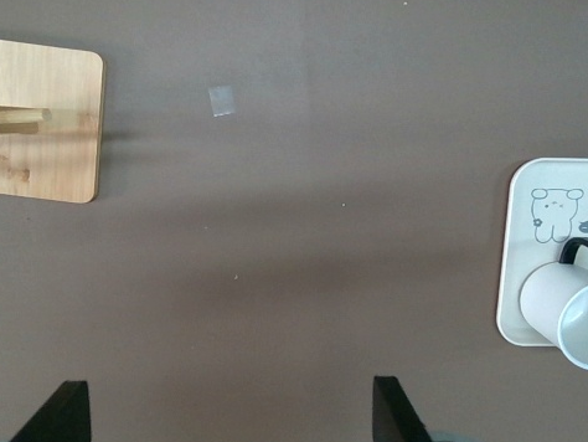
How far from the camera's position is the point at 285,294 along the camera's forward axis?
1.817 ft

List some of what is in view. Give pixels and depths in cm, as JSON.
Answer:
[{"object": "tray", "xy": [521, 278], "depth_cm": 57.1}]

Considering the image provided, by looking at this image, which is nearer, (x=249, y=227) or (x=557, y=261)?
(x=249, y=227)

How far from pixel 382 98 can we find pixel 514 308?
0.29 metres

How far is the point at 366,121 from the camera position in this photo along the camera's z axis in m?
0.52

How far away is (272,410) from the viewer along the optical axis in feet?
1.91

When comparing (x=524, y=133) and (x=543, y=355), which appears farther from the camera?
(x=543, y=355)

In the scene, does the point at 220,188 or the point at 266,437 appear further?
the point at 266,437

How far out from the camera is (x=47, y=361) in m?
0.55

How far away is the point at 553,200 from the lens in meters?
0.56

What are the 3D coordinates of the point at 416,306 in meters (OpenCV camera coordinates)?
(0.141, 0.098, 0.570)

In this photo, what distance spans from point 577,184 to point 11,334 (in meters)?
0.67

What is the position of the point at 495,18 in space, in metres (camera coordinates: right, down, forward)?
(0.212, -0.214, 0.512)

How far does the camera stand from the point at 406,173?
1.762ft

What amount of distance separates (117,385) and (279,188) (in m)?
0.30

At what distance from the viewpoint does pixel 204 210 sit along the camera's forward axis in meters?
0.53

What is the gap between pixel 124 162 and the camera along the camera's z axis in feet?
1.67

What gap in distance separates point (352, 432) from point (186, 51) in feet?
1.58
